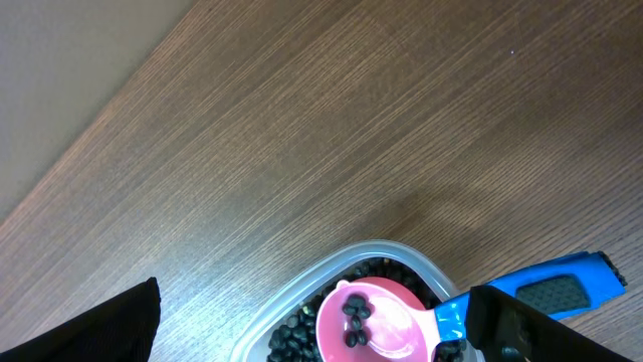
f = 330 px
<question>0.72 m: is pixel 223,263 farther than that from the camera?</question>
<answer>no</answer>
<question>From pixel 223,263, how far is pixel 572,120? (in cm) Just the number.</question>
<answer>30.4</answer>
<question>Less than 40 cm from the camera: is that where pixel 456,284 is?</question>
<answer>yes</answer>
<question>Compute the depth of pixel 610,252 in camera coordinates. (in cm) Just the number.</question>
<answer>21.7</answer>
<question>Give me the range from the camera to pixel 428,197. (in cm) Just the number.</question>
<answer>25.4</answer>
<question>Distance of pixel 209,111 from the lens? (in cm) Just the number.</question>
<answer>32.1</answer>
